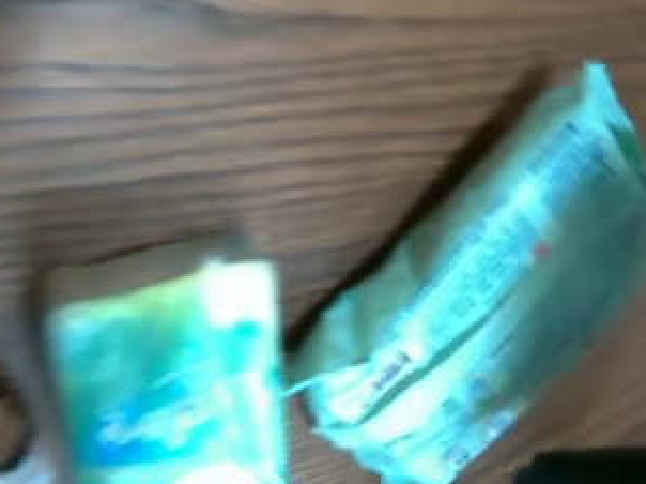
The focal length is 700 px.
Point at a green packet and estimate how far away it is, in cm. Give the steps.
Location: (437, 345)
Endpoints: (338, 446), (638, 150)
Size in the image = √((638 - 338)² + (446 - 150)²) = 421 px
True size ≈ 12.0 cm
Distance = focal length × true size / size in the image = 700 × 12.0 / 421 = 20.0 cm
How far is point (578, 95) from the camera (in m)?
0.182
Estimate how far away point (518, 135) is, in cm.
19.2
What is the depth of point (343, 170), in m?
0.189
